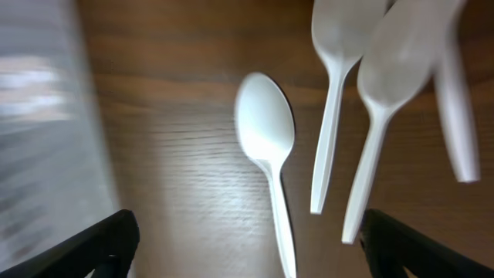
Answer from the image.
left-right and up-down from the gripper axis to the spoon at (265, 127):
right 1.3 cm; up 0.8 cm
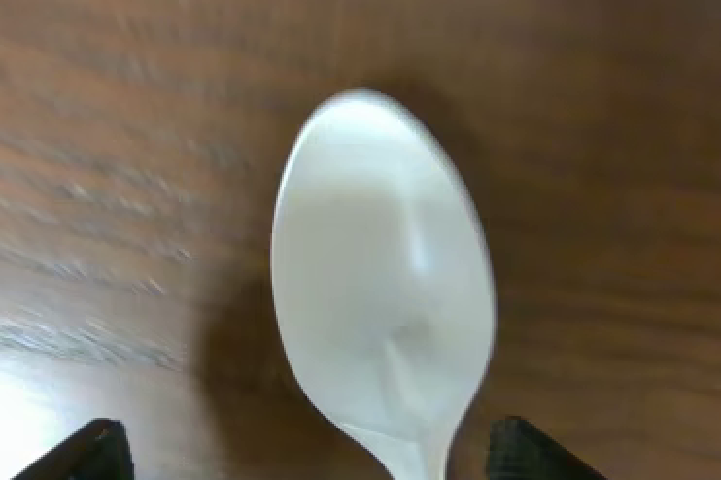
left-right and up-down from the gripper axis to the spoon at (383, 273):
right 1.6 cm; up 1.8 cm
